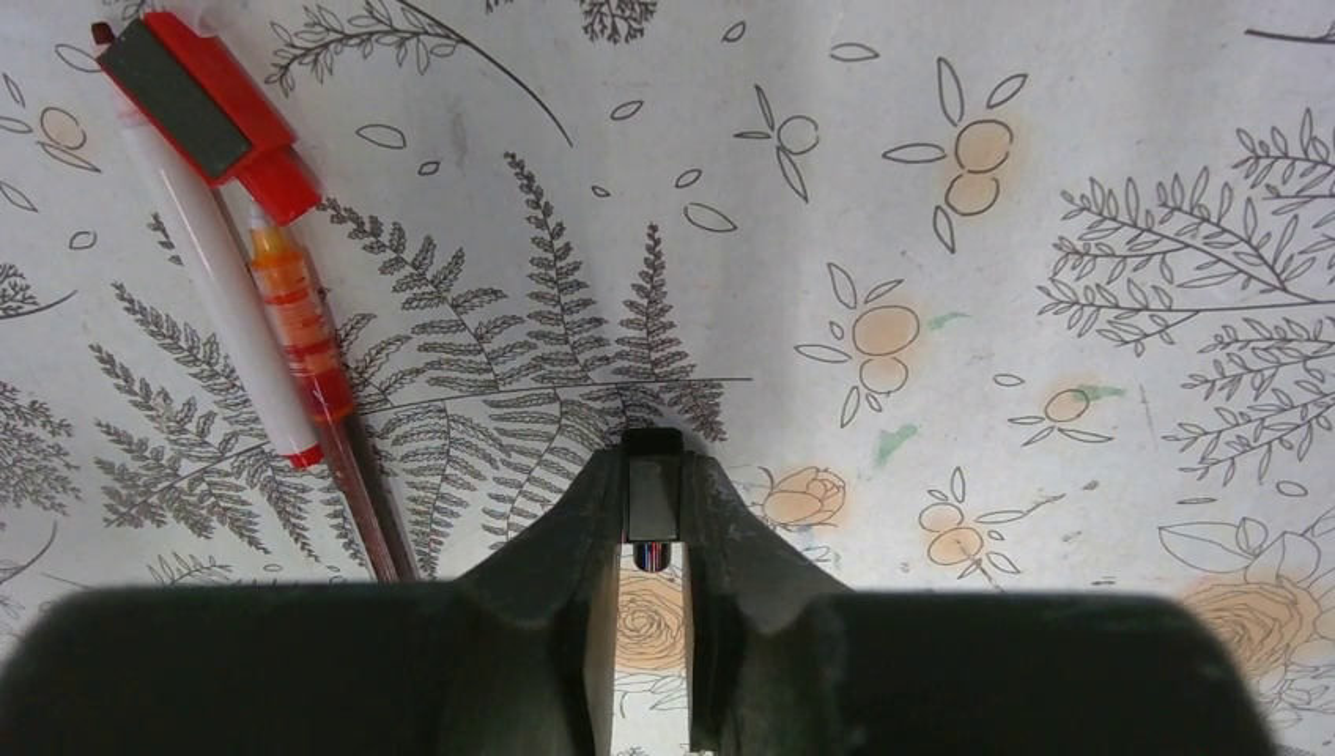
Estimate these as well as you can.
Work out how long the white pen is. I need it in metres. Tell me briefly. Looks like 0.072 m.
